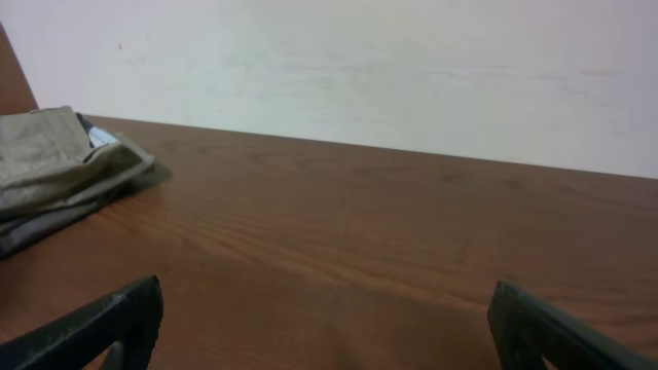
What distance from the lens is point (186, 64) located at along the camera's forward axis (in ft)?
2.24

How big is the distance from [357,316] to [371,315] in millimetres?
13

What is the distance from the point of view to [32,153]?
0.45 m

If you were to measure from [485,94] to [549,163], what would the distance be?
15.9cm

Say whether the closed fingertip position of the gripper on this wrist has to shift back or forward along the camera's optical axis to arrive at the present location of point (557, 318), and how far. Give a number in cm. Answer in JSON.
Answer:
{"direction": "back", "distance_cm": 2.4}

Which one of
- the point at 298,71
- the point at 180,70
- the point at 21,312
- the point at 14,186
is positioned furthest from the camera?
the point at 180,70

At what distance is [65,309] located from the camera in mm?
309

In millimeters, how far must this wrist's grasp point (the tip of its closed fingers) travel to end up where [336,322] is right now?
218

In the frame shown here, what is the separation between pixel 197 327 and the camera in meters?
0.29

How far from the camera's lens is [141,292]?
8.6cm

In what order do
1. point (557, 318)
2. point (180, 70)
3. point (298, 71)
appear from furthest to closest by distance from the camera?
point (180, 70)
point (298, 71)
point (557, 318)

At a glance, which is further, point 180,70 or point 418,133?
point 180,70

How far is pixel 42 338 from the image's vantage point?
61 mm

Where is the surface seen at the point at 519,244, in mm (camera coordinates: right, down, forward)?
(223, 70, 381)

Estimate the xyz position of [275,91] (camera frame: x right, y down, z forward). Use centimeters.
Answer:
(-9.8, -17.7, 64.6)

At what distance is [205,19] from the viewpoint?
2.050 ft

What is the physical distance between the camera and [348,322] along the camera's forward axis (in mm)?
294

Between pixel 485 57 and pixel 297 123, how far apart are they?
34.6 cm

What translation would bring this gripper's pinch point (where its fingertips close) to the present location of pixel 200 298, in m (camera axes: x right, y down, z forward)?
(-0.119, 0.076, 0.224)

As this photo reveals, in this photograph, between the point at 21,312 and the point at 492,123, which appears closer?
the point at 21,312

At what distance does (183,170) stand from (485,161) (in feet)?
1.68

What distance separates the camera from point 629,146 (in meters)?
0.50

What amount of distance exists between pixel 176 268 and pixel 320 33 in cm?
43.6

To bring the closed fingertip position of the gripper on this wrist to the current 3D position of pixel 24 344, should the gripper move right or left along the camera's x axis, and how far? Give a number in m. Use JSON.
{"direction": "left", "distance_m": 0.053}

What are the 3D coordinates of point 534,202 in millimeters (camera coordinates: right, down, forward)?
(286, 27, 455)

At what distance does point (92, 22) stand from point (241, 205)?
1.955ft

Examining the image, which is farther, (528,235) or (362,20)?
(362,20)
